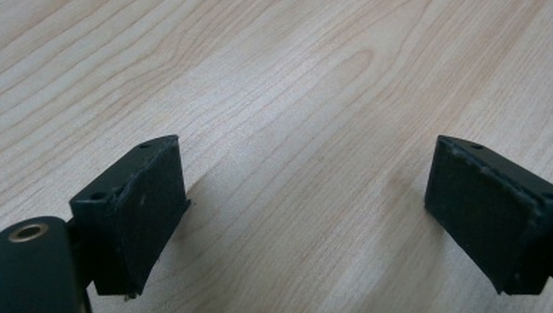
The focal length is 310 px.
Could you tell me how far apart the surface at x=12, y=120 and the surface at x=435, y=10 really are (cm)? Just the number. 17.7
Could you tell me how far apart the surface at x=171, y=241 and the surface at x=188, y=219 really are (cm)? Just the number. 0.8
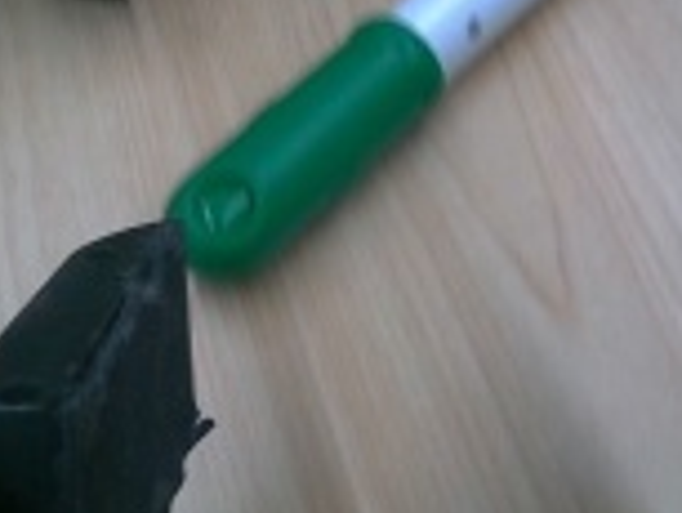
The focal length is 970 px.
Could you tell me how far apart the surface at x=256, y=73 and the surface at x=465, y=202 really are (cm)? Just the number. 4.2
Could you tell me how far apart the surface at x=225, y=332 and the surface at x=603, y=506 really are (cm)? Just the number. 5.5
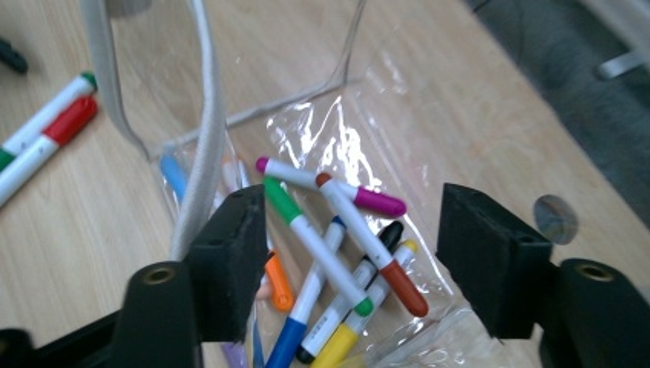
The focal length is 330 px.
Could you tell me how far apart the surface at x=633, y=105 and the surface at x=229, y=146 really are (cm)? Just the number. 164.9
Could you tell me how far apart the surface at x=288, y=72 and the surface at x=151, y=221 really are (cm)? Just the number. 18.7
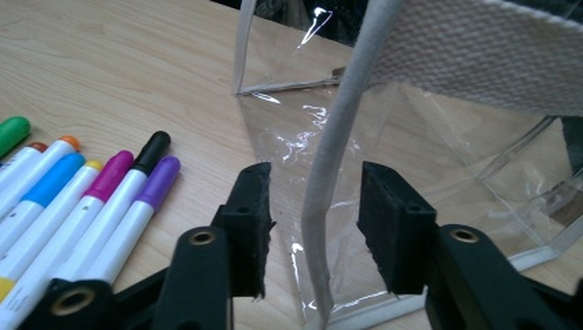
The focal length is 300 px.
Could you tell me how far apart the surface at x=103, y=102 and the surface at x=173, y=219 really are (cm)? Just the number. 15.6
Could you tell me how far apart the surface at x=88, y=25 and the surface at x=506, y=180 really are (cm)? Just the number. 50.8
